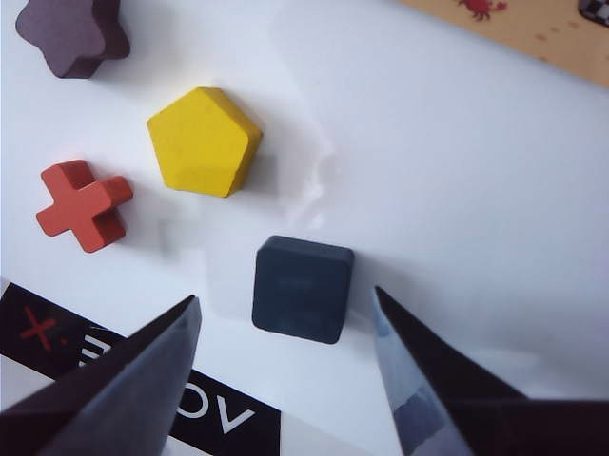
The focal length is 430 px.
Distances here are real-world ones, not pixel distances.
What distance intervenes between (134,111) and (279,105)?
5.2 cm

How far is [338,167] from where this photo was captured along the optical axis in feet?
0.469

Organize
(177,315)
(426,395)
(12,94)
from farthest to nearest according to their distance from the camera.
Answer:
1. (12,94)
2. (177,315)
3. (426,395)

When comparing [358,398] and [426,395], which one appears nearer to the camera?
[426,395]

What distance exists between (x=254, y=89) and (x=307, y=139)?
0.023m

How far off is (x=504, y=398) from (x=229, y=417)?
204 mm

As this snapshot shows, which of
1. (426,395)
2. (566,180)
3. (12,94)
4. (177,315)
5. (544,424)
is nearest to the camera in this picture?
(544,424)

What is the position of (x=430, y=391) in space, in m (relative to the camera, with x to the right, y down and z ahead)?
(0.020, 0.027, 0.071)

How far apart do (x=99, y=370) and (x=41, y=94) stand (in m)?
0.122

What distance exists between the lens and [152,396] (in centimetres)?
9.0

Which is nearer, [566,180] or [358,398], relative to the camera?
[566,180]

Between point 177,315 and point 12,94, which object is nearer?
point 177,315

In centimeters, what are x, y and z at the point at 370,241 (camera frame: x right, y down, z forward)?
(2.1, 0.5, 14.9)

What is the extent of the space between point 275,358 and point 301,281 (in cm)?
4.6

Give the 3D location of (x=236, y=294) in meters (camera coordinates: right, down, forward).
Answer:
(-0.028, 0.026, 0.167)

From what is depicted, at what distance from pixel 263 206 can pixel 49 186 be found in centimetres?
7.6

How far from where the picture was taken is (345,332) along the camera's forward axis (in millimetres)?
162

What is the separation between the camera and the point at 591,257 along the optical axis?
13.5cm

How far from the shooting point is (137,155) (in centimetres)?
15.7

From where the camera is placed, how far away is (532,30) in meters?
0.112

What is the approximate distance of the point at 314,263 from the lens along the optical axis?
141 mm

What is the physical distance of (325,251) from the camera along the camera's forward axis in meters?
0.145

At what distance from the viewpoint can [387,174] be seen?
140 millimetres
